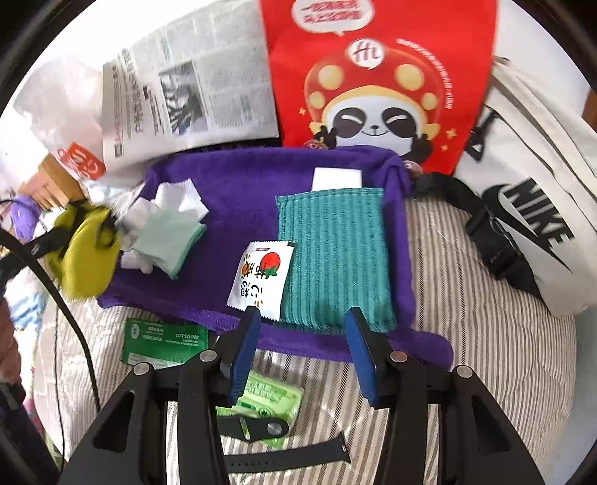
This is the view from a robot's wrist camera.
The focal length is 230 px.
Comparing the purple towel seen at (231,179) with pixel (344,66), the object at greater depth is the purple towel seen at (231,179).
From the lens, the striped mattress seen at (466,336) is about seventeen centimetres away.
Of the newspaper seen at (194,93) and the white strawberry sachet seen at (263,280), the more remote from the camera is the newspaper.
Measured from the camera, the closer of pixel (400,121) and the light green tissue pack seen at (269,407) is the light green tissue pack seen at (269,407).
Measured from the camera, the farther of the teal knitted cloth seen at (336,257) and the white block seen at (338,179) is the white block.
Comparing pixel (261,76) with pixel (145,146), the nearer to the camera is pixel (261,76).
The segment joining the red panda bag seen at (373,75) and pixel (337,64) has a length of four centimetres.
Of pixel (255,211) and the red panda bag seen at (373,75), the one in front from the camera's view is the red panda bag seen at (373,75).
